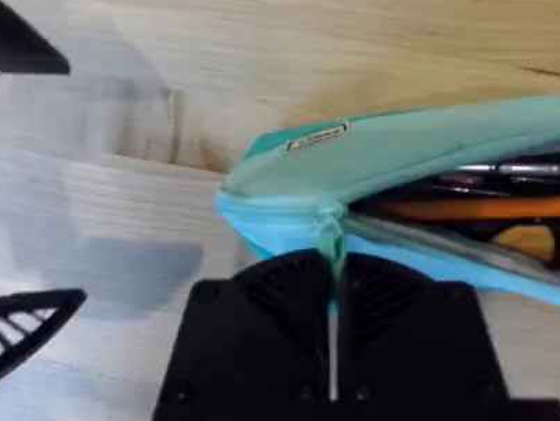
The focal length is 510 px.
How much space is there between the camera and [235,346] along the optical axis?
0.411 feet

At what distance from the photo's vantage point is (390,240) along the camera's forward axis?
8.37 inches

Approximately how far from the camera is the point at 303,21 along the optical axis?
30.0 centimetres

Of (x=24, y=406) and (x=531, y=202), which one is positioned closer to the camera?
(x=531, y=202)

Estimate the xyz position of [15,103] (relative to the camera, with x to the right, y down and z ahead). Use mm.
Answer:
(-164, -67, 334)

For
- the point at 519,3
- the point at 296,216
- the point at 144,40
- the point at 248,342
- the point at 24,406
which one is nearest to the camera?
the point at 248,342

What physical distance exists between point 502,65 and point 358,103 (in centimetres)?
8.5

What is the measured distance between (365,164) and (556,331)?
0.166 metres

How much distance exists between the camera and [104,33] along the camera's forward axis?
1.056 ft

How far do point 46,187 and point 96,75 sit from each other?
7.7cm

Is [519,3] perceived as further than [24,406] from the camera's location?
No

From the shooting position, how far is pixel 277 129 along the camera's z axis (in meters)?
0.304

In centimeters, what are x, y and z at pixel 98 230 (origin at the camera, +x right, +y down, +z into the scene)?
(-11.2, 1.3, 32.7)

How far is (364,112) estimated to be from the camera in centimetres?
29.6

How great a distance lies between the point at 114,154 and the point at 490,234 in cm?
22.6

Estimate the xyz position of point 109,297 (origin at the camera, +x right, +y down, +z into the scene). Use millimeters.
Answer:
(-105, 54, 327)

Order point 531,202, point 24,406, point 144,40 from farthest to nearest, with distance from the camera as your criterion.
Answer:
point 24,406 > point 144,40 > point 531,202

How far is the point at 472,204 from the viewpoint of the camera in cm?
24.7

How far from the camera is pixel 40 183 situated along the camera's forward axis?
0.332 metres

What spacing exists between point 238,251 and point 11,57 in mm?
153

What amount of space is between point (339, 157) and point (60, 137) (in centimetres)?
19.5

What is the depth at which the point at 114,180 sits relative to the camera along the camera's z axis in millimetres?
324

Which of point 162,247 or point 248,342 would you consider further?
point 162,247
